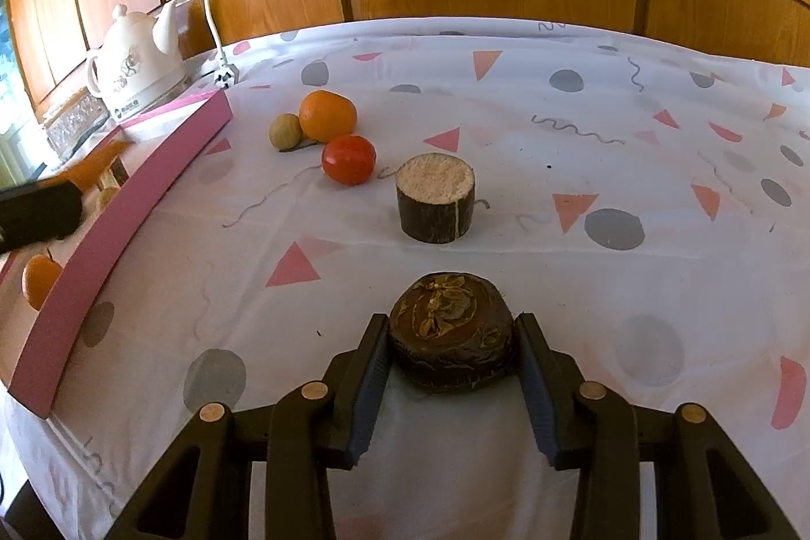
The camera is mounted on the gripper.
<question>Would the tan fruit seen at <285, 131> lead if the tan fruit seen at <285, 131> and the dark brown round fruit seen at <451, 339> got reeled in toward the camera together?</question>
<answer>no</answer>
<question>Suppose a depth sensor's output is colored so far things are bright and near things are dark. Which of the red tomato seen at <347, 159> or the dark brown round fruit seen at <451, 339> shows up brighter?</question>
<answer>the red tomato</answer>
<question>If you cropped inward from the left edge of this photo, which would be cut off first, the tan fruit seen at <285, 131> or the dark brown round fruit seen at <451, 339>?</question>
<answer>the tan fruit</answer>
<question>If a gradient fades the image to black at its top edge, which of the red tomato seen at <347, 159> or the dark brown round fruit seen at <451, 339> would be dimmed more?</question>
<answer>the red tomato</answer>
<question>Which direction, left or right, must x grow across the image so that the dark brown round fruit seen at <451, 339> gets a smaller x than the tan fruit seen at <285, 131>?</question>
<answer>left</answer>
